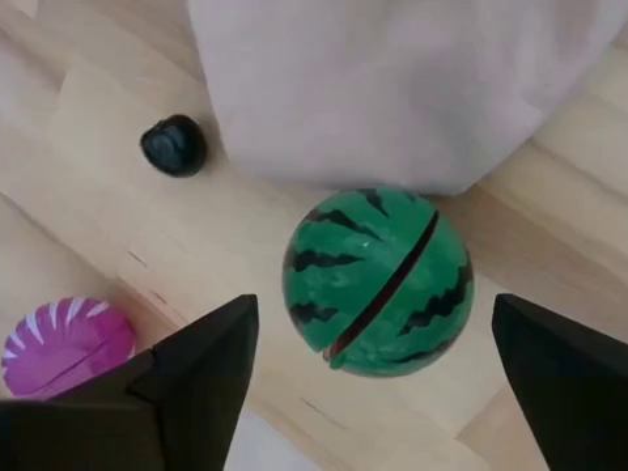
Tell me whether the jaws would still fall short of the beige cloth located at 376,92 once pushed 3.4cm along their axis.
yes

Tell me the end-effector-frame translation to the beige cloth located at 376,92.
Right by 1mm / up by 51mm / forward by 56mm.

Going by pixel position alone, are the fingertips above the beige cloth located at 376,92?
No.

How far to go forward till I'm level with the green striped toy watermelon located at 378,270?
Approximately 16mm.

